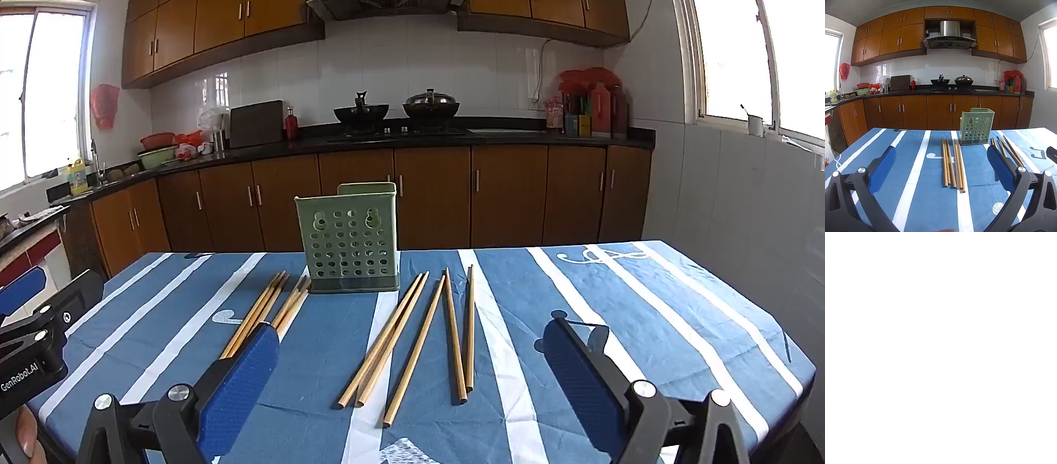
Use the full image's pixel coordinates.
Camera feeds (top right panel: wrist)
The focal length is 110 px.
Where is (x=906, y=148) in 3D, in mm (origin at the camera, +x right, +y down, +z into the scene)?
(-140, 131, 415)

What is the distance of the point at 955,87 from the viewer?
6.070 ft

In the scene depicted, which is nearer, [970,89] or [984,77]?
[970,89]

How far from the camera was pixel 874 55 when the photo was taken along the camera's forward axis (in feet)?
5.102

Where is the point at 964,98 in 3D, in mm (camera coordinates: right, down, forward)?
(334, -256, 1562)

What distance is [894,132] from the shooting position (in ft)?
1.815

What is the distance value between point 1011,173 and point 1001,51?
216.6 cm

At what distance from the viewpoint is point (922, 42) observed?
1.514m

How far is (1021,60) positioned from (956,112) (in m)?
1.760

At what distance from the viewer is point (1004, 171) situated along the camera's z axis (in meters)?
0.069

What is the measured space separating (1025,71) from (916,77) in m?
2.269

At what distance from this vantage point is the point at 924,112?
1.629 metres

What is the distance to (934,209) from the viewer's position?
6.85 inches

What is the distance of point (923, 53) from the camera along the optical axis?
179.5 centimetres

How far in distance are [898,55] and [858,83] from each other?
49.20 inches

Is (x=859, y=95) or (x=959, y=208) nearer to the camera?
(x=959, y=208)

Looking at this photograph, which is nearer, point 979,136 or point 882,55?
point 979,136

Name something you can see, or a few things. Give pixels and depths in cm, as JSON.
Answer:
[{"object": "table", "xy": [914, 196], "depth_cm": 20.6}]
